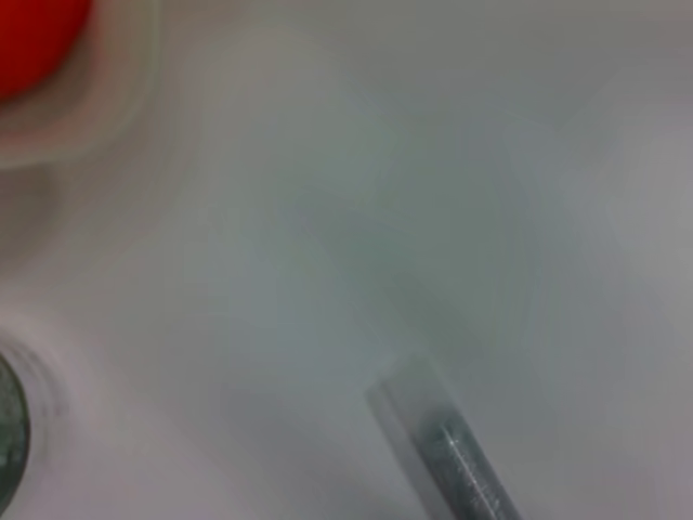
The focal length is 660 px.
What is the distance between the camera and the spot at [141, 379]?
192 mm

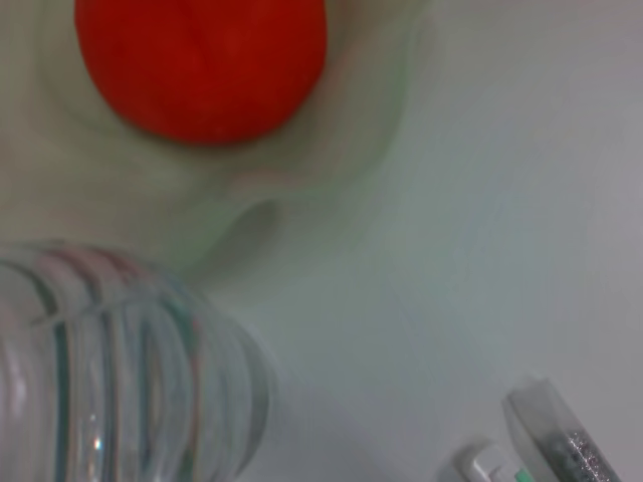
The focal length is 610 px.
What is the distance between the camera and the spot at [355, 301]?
220 mm

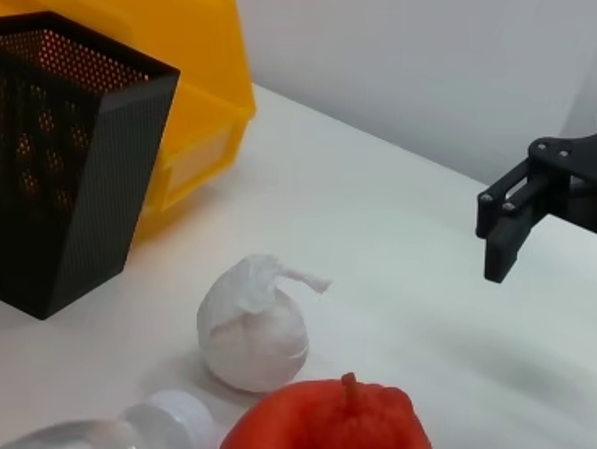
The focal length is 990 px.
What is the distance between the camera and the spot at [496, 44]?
858 mm

